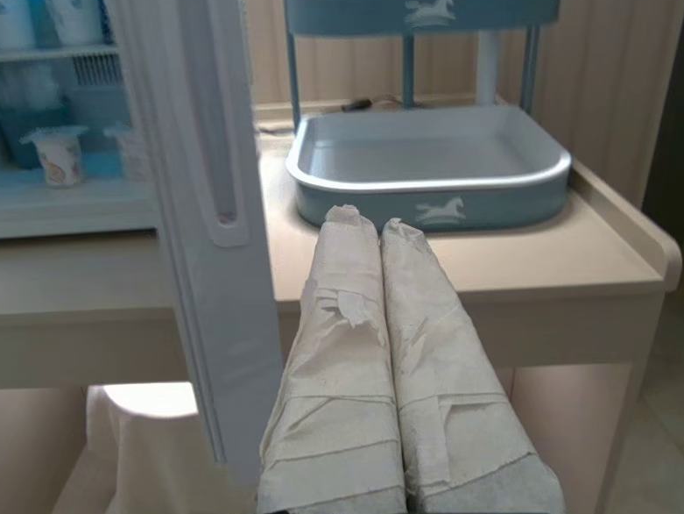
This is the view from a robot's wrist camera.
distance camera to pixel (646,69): 44.1 inches.
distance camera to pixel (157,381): 23.4 inches.
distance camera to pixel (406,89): 36.9 inches.
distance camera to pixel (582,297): 21.8 inches.
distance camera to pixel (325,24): 25.9 inches.
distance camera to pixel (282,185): 31.3 inches.
